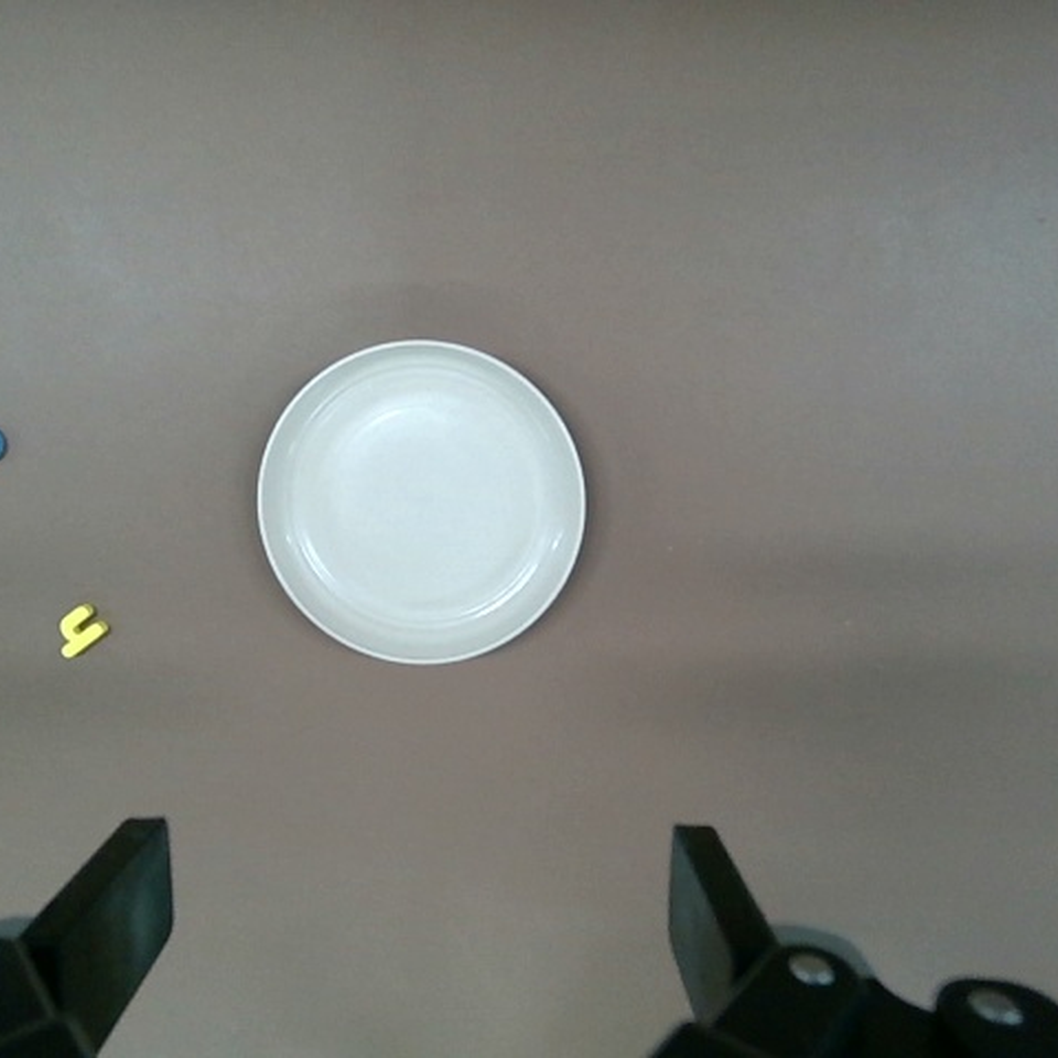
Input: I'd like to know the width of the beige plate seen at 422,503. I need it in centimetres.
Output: 19.9 cm wide.
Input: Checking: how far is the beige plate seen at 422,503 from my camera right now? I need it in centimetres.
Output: Depth: 53.7 cm.
